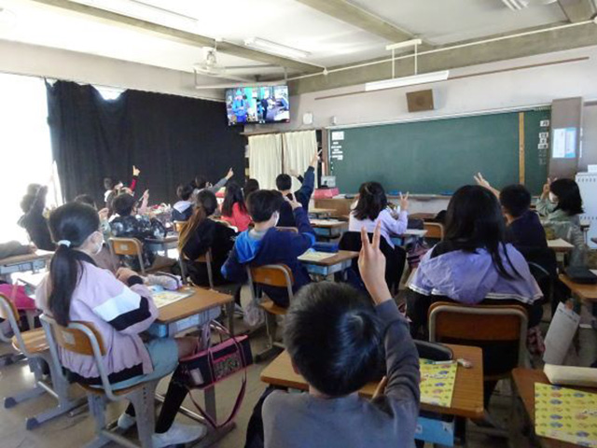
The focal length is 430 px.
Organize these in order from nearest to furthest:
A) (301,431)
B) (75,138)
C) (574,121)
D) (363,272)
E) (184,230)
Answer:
1. (301,431)
2. (363,272)
3. (184,230)
4. (574,121)
5. (75,138)

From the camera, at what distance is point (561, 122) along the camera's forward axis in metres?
5.35

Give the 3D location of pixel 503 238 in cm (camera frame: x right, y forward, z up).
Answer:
(93, 195, -7)

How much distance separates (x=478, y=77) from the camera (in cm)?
611

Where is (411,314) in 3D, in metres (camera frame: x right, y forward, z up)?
(0.55, 2.11, -0.44)

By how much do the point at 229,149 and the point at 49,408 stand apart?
253 inches

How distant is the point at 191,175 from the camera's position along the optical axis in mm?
7855

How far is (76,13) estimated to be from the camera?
4.31 meters

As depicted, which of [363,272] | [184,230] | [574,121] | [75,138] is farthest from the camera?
[75,138]

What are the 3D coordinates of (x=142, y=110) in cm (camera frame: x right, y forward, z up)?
(-256, 709, 186)

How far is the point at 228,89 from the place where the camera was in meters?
8.00

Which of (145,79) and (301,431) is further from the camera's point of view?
(145,79)

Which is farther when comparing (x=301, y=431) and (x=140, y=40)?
(x=140, y=40)

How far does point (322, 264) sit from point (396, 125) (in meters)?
4.44

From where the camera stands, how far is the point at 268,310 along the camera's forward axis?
297 cm

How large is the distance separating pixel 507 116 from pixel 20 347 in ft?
19.8

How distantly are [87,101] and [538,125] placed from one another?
6.38m

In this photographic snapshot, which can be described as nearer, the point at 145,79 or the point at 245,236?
the point at 245,236

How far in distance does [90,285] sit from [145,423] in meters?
0.72

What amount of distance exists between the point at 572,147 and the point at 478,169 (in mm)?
1211

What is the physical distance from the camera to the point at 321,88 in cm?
769

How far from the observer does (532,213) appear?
3.11 meters

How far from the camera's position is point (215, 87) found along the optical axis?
22.7 ft
